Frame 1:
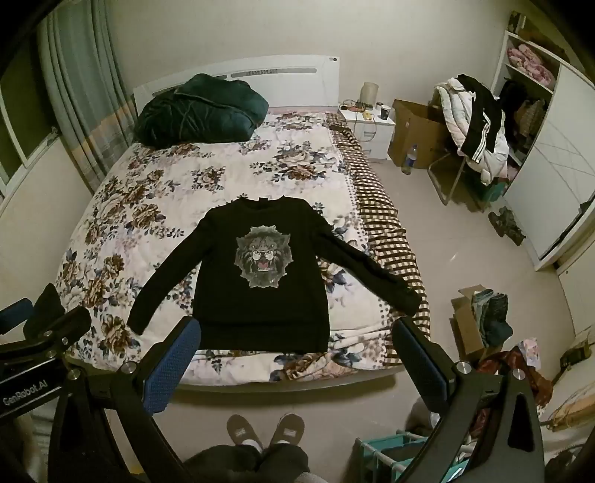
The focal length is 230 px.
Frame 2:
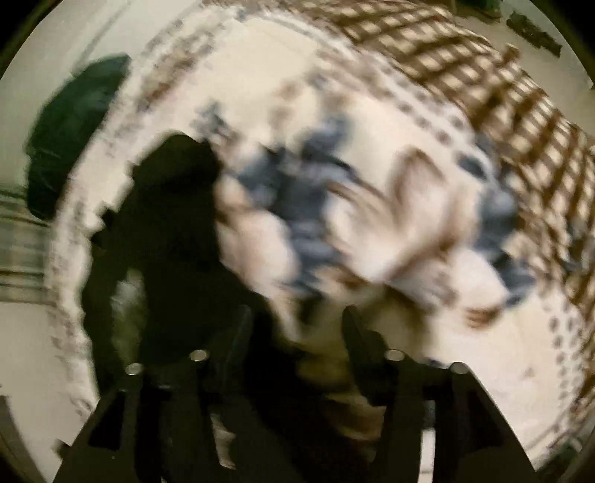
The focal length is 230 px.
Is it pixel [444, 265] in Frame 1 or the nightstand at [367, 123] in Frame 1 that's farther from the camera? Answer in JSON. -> {"result": "nightstand at [367, 123] in Frame 1"}
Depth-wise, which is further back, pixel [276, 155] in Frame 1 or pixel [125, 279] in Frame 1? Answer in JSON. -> {"result": "pixel [276, 155] in Frame 1"}
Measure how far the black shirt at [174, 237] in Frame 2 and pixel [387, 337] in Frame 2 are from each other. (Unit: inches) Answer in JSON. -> {"result_in": 8.9}
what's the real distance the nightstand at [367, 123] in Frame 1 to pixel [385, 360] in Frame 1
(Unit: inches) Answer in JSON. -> {"result_in": 67.5}
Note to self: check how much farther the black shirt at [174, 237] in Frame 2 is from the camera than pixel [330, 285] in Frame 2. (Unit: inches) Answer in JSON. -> {"result_in": 2.5}
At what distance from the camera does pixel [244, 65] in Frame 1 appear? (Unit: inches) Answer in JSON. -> {"result_in": 53.4}
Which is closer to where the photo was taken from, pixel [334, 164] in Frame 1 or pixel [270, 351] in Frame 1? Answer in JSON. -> {"result": "pixel [270, 351] in Frame 1"}
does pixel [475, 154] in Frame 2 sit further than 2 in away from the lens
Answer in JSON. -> {"result": true}
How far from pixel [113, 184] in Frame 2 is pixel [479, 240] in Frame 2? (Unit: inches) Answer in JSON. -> {"result_in": 22.5}
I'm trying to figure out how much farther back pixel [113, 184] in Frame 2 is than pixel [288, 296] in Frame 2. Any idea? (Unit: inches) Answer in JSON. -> {"result_in": 6.9}
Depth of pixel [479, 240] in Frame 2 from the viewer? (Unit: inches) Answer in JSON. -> {"result_in": 4.9}
